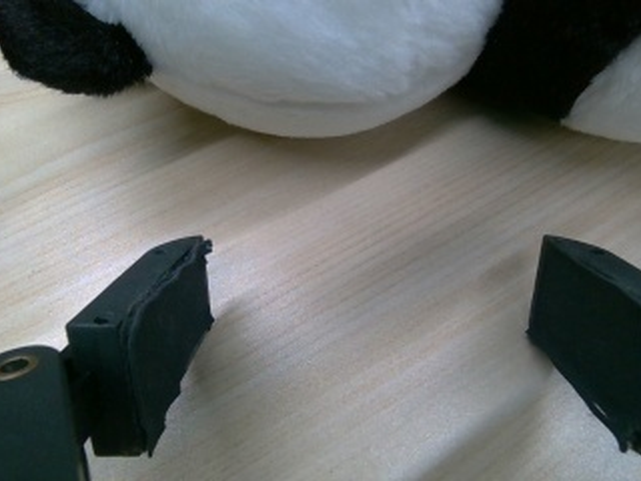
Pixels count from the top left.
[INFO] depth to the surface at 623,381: 6.7 cm
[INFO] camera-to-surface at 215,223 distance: 12.0 cm
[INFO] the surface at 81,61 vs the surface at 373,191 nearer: the surface at 81,61
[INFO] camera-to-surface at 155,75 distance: 9.8 cm
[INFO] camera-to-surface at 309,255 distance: 11.4 cm
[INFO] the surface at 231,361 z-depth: 10.2 cm
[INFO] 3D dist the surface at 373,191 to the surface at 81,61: 7.6 cm
